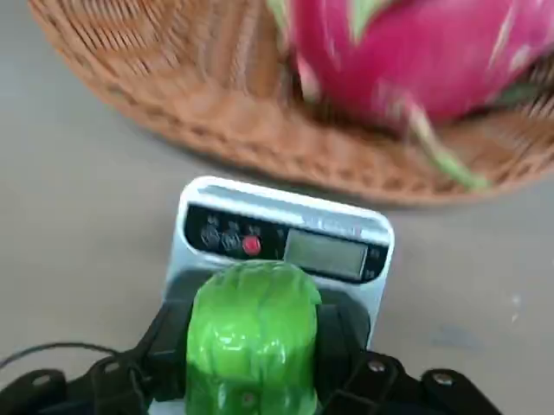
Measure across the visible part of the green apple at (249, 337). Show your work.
Physical size ~ 4.3 cm
Edge pixels: (187, 336), (316, 339)
Apparent size = sqrt((316 - 187)**2 + (339 - 336)**2) = 129 px
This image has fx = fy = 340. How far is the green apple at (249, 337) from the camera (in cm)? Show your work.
Depth = focal length * physical size / apparent size = 340 * 4.3 / 129 = 11.3 cm
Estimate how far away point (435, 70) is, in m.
0.13
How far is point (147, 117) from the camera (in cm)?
17.9
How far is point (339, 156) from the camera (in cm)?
18.5
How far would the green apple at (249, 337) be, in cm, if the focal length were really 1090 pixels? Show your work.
Depth = focal length * physical size / apparent size = 1090 * 4.3 / 129 = 36.3 cm
